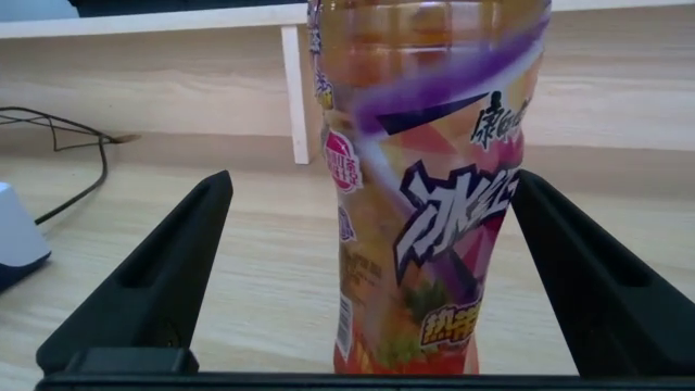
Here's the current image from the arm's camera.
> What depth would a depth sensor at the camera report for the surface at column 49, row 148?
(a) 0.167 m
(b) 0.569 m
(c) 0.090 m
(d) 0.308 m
(b) 0.569 m
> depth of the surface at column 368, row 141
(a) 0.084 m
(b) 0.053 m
(a) 0.084 m
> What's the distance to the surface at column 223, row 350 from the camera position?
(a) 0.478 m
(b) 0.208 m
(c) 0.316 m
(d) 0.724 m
(b) 0.208 m
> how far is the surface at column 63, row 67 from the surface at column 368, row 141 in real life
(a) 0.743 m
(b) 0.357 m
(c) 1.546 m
(a) 0.743 m
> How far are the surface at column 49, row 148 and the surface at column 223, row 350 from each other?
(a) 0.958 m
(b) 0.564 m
(b) 0.564 m
